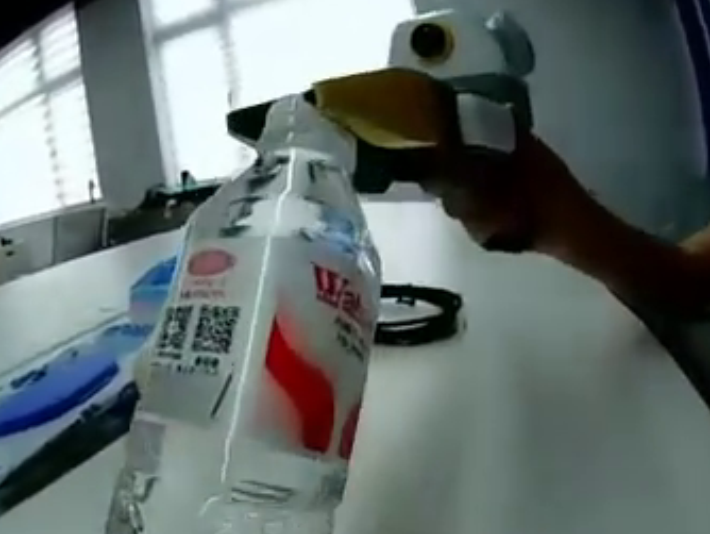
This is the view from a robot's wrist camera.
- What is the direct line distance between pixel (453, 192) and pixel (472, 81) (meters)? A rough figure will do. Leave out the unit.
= 0.06
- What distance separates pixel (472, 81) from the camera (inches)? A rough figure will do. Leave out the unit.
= 9
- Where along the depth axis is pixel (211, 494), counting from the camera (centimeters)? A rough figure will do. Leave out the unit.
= 8
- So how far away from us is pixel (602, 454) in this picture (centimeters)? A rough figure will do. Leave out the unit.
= 20
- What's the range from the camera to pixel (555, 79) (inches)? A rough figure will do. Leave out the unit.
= 79
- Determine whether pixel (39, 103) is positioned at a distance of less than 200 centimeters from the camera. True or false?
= False
